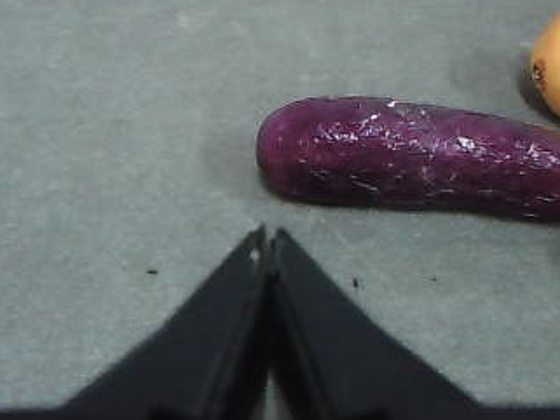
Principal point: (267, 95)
Input: the fingertips are the origin. camera axes are x right, y up, z backward. where is the purple eggplant, in metres?
Output: (0.068, 0.002, -0.163)
